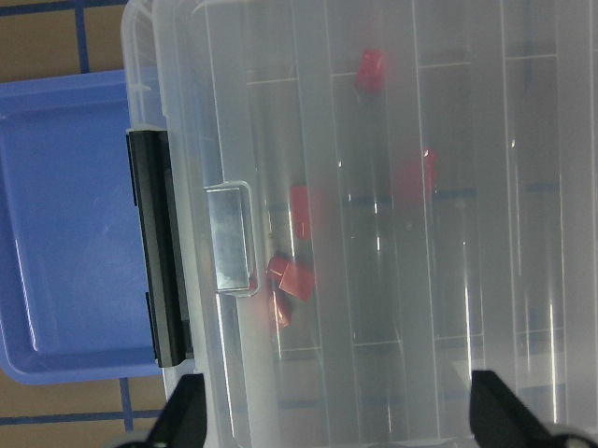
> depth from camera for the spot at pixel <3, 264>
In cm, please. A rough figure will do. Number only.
48
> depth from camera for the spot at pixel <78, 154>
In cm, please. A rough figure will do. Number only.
48
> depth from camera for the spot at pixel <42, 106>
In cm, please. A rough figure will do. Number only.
47
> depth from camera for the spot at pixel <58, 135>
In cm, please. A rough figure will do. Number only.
48
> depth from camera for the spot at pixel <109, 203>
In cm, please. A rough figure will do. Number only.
49
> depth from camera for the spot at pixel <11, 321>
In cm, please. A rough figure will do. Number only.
49
